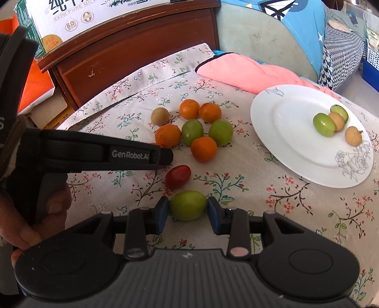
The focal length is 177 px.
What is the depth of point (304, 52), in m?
0.276
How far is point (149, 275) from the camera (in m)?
0.045
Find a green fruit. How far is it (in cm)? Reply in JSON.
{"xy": [188, 205], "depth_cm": 12.9}
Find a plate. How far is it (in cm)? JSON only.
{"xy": [291, 142], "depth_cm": 19.4}
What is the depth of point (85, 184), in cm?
22.0
